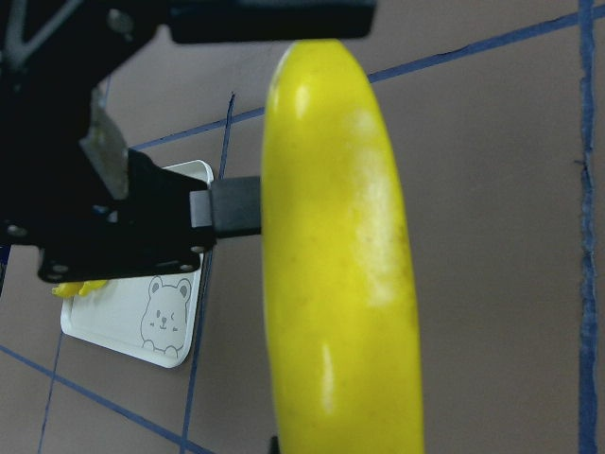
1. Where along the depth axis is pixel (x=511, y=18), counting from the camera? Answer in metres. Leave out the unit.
0.346
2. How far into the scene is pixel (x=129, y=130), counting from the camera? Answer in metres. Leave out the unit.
0.756
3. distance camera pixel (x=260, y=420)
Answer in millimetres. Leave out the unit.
435
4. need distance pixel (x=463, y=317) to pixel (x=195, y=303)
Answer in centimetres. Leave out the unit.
32.9
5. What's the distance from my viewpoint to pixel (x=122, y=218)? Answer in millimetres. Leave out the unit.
160
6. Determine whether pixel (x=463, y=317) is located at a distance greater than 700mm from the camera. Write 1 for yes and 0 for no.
0
